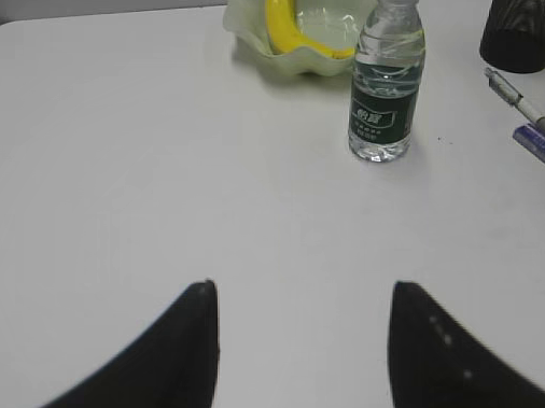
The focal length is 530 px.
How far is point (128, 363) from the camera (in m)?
0.083
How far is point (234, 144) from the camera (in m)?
0.516
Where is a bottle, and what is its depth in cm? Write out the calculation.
Location: (387, 68)
Edges: (355, 57), (422, 70)
Apparent span = √((422 - 355)² + (70 - 57)²) = 68 px
True span ≈ 5.5 cm
Depth = focal length · true span / apparent span = 530 · 5.5 / 68 = 42.9 cm
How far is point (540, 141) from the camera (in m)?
0.501
